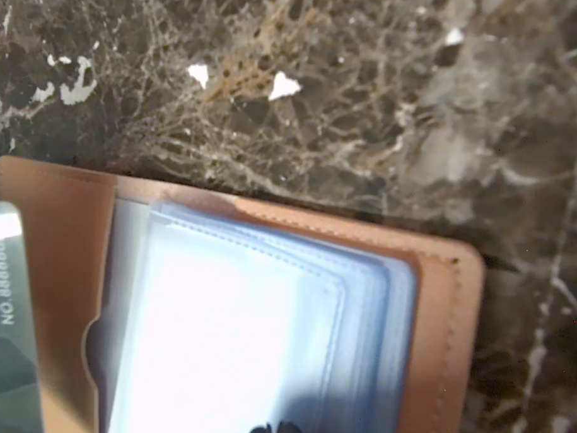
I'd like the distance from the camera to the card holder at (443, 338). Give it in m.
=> The depth is 0.082 metres.
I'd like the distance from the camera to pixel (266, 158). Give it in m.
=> The depth is 0.106 metres.
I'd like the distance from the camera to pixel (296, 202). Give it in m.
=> The depth is 0.102 metres.
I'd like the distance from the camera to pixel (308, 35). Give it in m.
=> The depth is 0.098 metres.
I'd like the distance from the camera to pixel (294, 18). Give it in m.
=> The depth is 0.100 metres.
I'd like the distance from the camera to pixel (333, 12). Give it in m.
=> The depth is 0.094 metres.
